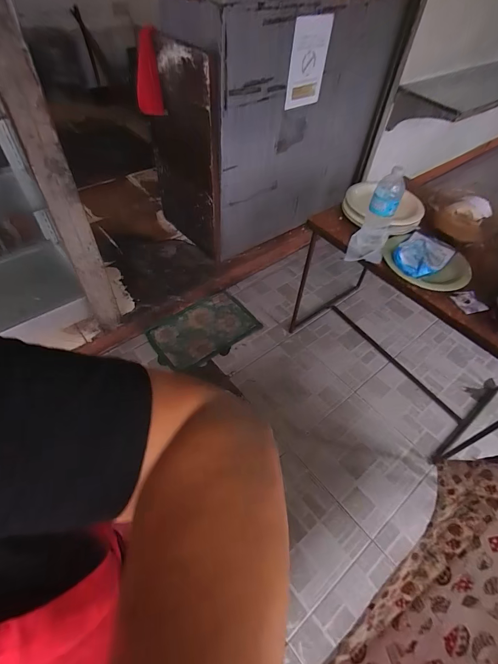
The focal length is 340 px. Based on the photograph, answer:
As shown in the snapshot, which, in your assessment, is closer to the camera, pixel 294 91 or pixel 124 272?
pixel 294 91

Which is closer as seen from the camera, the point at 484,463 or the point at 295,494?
the point at 484,463

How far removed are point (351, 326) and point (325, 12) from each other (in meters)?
1.266

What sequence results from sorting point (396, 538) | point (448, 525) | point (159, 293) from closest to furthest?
point (448, 525)
point (396, 538)
point (159, 293)

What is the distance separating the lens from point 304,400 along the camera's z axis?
142.4 centimetres

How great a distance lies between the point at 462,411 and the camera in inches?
56.29

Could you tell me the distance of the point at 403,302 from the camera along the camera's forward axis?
1762 mm

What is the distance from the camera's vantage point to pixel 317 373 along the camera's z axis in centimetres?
151.1

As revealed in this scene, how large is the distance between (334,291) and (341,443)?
2.727 ft

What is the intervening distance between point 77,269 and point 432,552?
141.1 centimetres

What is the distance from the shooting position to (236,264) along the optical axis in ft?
5.972

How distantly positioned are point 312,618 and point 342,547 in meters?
0.217

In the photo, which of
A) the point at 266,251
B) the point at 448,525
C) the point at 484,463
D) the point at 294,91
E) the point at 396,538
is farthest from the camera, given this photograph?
the point at 266,251

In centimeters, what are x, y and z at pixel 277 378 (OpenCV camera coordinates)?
(12.8, 20.9, 149.6)

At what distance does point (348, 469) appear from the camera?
4.086 ft

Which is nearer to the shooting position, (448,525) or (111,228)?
(448,525)

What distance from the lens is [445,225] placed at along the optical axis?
3.511ft

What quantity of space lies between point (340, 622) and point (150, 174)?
2.348 meters

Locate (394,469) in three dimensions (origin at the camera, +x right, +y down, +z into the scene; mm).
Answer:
(543, 514, 1259)

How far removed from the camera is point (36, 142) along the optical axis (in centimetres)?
90.3

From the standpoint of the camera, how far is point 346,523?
1.145 meters

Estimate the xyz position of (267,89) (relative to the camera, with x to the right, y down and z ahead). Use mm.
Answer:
(71, -936, 1300)

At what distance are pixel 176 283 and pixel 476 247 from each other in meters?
1.274
